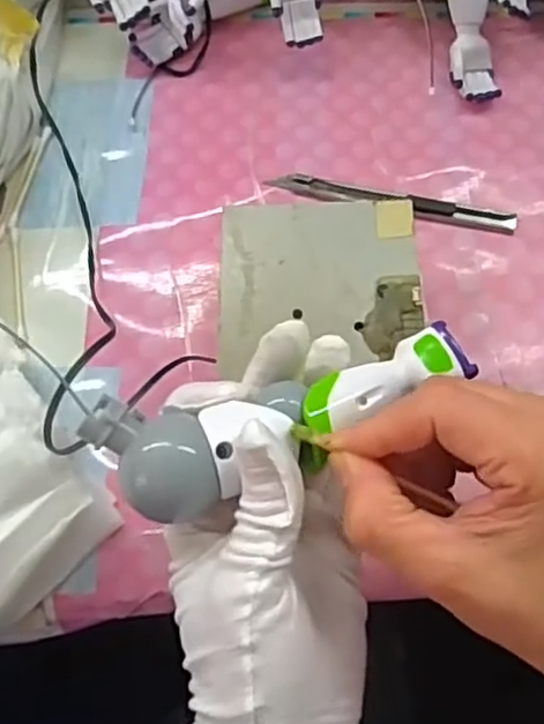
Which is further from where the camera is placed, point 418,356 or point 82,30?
point 82,30

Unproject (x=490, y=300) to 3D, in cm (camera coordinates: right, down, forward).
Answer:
(11.6, -3.3, 38.4)

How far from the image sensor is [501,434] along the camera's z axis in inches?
8.52

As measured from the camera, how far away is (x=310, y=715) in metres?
0.25

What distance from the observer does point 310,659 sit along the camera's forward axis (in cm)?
25.2

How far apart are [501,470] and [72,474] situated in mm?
201

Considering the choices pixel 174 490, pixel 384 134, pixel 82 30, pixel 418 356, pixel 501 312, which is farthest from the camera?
pixel 82 30

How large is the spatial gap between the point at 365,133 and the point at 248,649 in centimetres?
29.7

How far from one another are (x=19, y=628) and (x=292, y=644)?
0.531 feet

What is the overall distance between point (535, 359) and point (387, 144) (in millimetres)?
152

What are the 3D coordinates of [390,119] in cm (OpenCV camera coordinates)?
(7.1, -14.5, 42.7)

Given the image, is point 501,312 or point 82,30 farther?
point 82,30

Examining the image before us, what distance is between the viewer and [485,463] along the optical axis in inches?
8.64

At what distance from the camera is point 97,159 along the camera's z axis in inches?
17.09

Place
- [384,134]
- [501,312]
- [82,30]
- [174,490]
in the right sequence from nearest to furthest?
[174,490] < [501,312] < [384,134] < [82,30]

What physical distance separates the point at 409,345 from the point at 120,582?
17.7cm

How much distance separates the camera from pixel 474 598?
22.6 cm

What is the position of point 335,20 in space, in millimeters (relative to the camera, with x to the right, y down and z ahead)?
(41, -222, 460)

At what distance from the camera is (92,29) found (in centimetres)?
47.5

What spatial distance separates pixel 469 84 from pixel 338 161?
0.09 meters

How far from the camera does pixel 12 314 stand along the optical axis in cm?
40.0

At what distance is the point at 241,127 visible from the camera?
434mm
